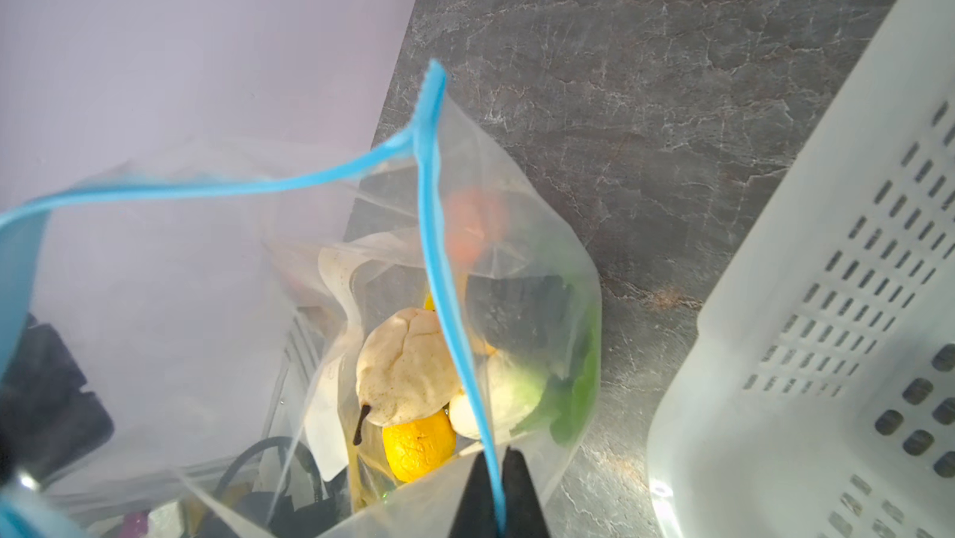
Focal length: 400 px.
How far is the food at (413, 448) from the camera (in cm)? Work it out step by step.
True size: about 5.2 cm
Opposite edges: (386, 457), (455, 436)
Size in pixels = sqrt((455 - 386)^2 + (457 - 436)^2) = 72 px
Depth = focal length * true size / size in pixels = 400 * 5.2 / 72 = 28.9 cm
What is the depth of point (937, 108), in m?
0.101
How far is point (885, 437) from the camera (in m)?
0.167
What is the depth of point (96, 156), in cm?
43.0
